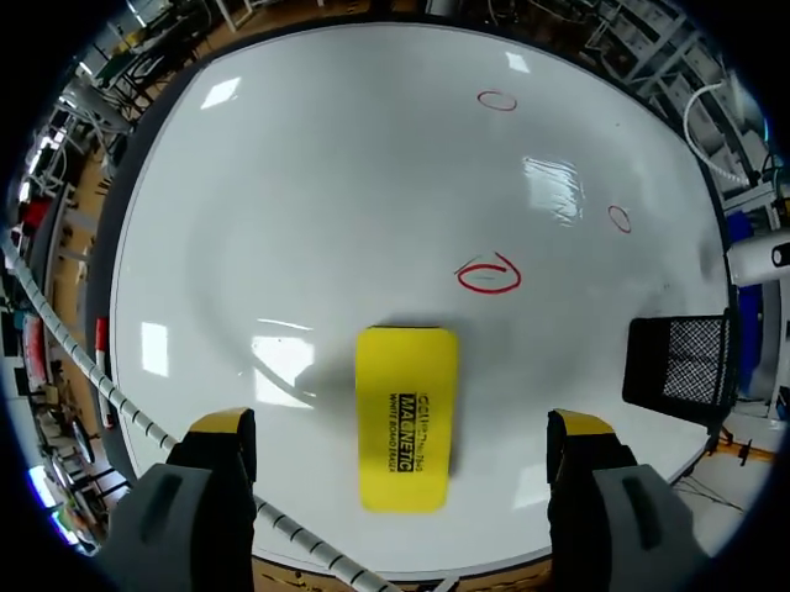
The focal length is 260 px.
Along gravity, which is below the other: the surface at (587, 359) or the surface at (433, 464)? the surface at (587, 359)
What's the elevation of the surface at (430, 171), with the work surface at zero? 0 cm
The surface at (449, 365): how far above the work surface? 3 cm
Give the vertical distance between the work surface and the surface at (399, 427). 3 cm
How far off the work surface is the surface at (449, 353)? 3 cm
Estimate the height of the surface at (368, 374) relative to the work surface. 3 cm
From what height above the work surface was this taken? 15 cm
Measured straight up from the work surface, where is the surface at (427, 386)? 3 cm
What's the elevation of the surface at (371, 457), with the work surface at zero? 3 cm
